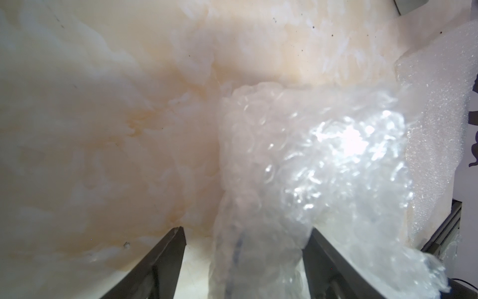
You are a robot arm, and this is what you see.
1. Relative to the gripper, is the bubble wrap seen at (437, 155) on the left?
no
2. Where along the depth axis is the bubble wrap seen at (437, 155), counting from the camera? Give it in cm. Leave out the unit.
32.4
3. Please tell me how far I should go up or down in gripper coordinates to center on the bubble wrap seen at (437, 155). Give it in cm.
down 7.5
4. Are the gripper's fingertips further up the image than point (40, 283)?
yes
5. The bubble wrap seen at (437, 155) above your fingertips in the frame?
yes
